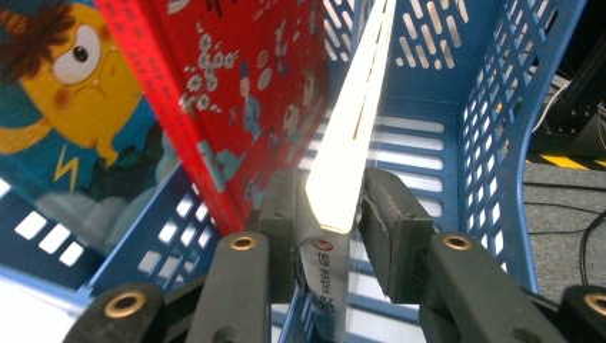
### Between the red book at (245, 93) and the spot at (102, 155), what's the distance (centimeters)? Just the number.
10.5

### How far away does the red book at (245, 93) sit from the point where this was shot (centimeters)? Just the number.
16.7

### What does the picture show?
A black gripper holds a thin, pale item with its narrow edge facing the camera, above a plastic basket with illustrated children's books beside it.

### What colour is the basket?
Blue

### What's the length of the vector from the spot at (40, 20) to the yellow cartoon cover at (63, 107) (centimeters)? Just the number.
4.3

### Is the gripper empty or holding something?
Holding something

